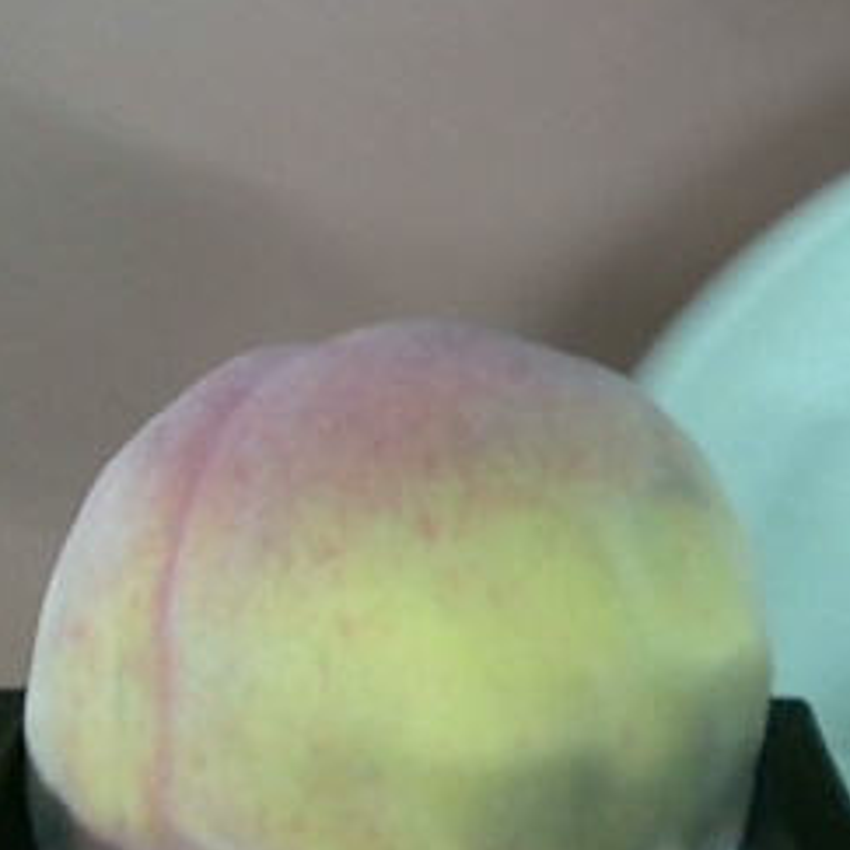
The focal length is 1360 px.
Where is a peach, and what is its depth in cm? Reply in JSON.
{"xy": [397, 680], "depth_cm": 12.5}
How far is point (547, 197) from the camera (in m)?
0.255
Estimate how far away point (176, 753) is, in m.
0.127
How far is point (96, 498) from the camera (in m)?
0.146
